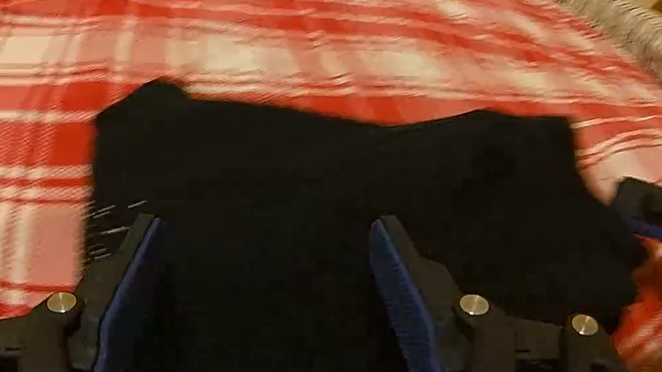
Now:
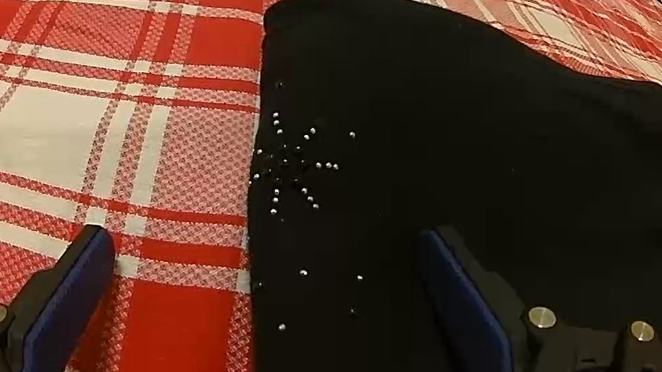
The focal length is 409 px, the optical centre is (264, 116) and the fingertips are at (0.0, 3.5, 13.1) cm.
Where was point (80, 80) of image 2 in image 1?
out of view
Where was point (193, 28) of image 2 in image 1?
[53, 133]
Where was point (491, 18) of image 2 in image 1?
[338, 72]
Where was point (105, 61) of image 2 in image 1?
out of view
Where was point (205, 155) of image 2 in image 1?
[61, 242]
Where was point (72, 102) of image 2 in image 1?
out of view
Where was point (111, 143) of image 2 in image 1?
out of view
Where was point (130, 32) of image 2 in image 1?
[6, 141]
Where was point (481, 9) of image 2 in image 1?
[326, 66]
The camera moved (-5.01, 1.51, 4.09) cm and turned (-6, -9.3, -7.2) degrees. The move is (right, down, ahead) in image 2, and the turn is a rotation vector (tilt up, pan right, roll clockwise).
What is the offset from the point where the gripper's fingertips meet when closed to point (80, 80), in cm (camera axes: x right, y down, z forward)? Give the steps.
In image 1: out of view, so can't triangulate
Estimated depth ~ 15.5 cm
Right of the camera ~ -7.5 cm
Down from the camera ~ -1.5 cm
Offset = (right, down, depth) - fingertips = (-7.5, -1.5, 15.5) - (0.0, 3.5, 13.1) = (-7.5, -5.0, 2.4) cm
Would the fingertips close on that exact spot? no
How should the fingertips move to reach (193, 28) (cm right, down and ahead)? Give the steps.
In image 1: (53, 133)
Lens distortion: too large to triangulate
Estimated depth ~ 18.5 cm
Right of the camera = (x - centre x) * depth / focal length = (193 - 264) * 18.5 / 409 = -3.2 cm
Down from the camera = (y - centre y) * depth / focal length = (28 - 116) * 18.5 / 409 = -4.0 cm
Offset = (right, down, depth) - fingertips = (-3.2, -4.0, 18.5) - (0.0, 3.5, 13.1) = (-3.2, -7.5, 5.4) cm
Would the fingertips close on that exact spot? no
